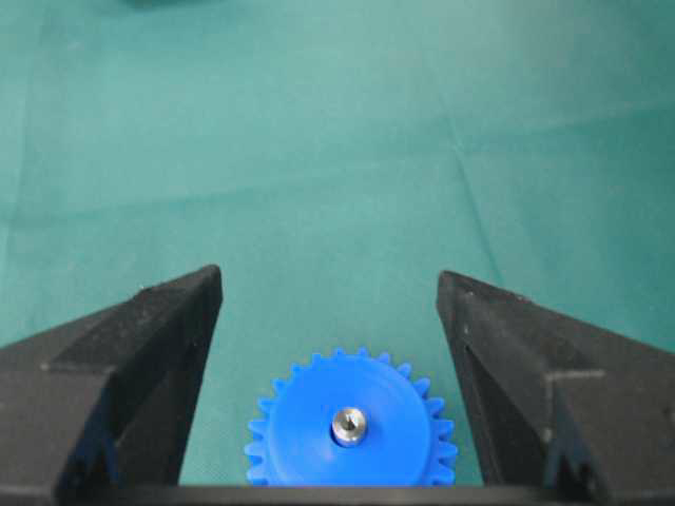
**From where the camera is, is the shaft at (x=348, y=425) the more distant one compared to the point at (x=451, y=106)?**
no

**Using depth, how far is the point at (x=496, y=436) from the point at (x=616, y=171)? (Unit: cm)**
27.4

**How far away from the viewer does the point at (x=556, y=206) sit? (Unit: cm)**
34.9

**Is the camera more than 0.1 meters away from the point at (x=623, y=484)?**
no

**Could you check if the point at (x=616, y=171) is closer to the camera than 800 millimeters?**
yes

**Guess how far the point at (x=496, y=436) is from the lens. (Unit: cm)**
12.5

